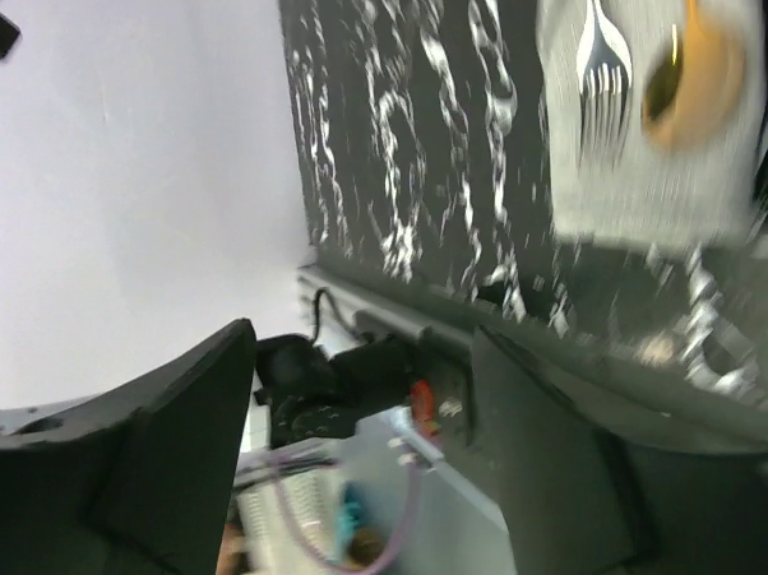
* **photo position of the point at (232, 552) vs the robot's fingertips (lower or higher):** lower
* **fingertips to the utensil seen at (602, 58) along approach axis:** 12 cm
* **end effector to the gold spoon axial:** 8 cm
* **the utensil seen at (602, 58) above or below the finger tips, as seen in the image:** above
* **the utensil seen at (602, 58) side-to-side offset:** 10 cm to the right
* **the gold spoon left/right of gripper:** right
